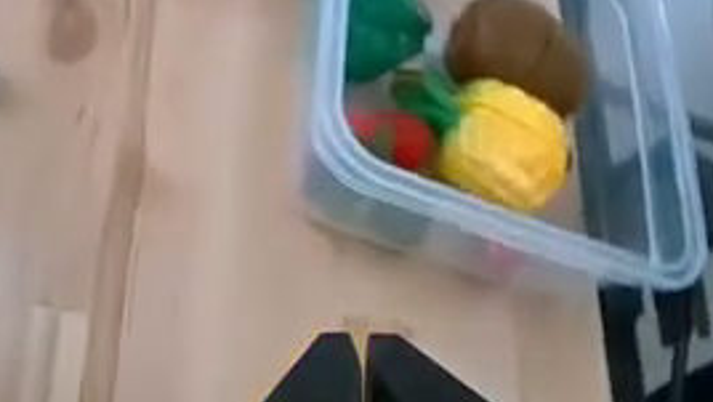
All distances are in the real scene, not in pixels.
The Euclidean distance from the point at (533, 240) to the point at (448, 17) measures 17 centimeters.
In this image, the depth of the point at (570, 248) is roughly 31 centimeters.
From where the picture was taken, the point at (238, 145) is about 33 centimeters away.
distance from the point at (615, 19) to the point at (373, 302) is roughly 19 centimeters
